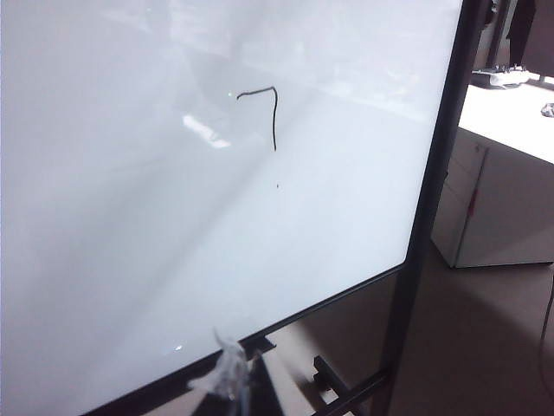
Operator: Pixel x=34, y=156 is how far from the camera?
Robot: 32.8 centimetres
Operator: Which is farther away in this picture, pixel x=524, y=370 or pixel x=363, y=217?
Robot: Pixel x=524, y=370
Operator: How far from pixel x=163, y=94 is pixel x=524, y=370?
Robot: 146.7 centimetres
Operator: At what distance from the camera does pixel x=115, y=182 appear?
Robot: 37.3 centimetres
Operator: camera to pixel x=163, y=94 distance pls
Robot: 36.2 centimetres
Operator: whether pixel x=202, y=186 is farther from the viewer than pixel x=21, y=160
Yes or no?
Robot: Yes
